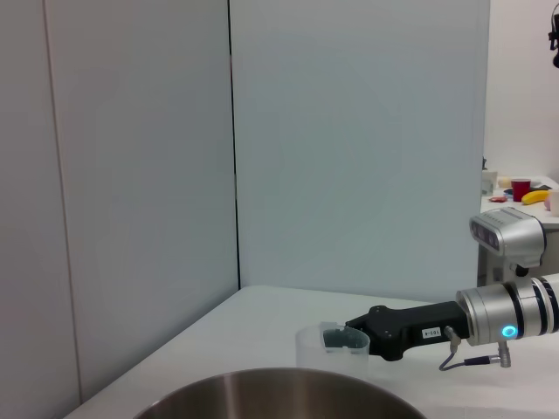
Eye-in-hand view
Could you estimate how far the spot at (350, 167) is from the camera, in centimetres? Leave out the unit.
85.4

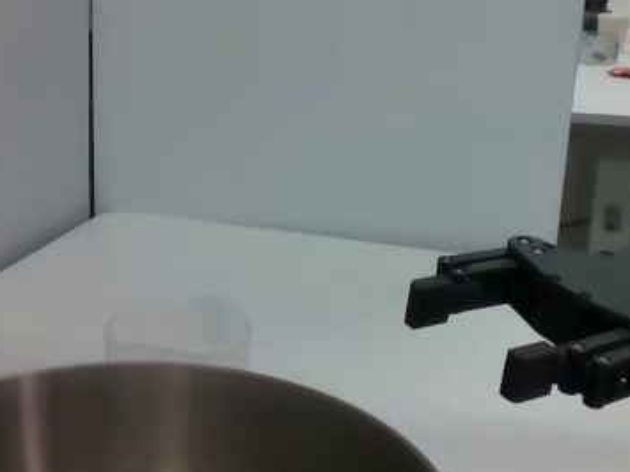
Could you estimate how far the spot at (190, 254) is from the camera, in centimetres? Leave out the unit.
85.2

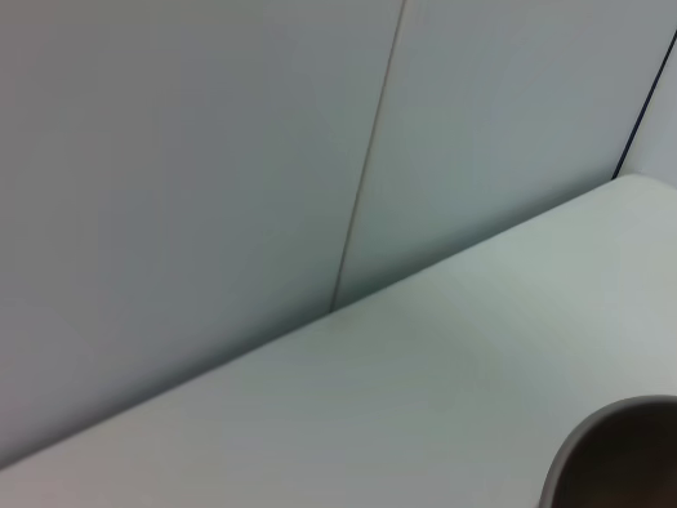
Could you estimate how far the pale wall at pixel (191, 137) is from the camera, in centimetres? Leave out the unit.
34.9

